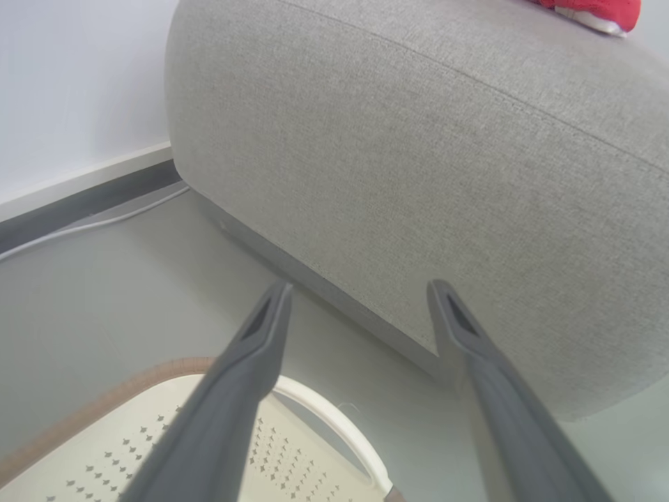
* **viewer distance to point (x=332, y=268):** 35 cm
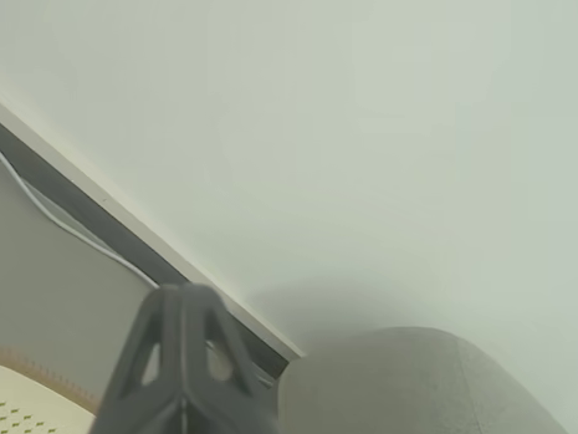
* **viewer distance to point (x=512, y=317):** 95 cm
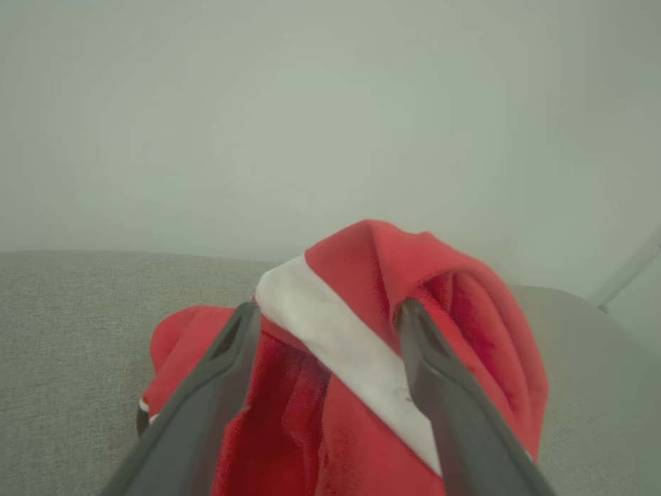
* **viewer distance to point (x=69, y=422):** 17 cm
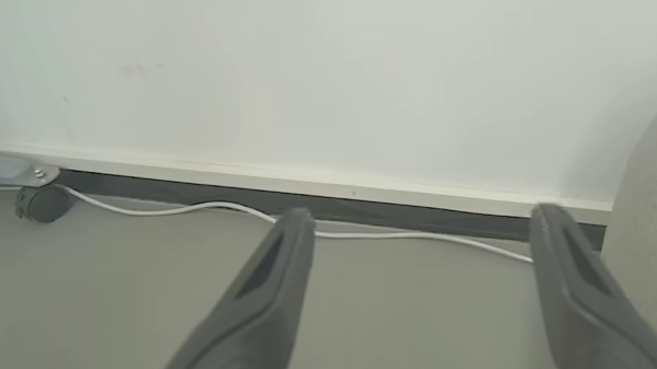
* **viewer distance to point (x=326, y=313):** 66 cm
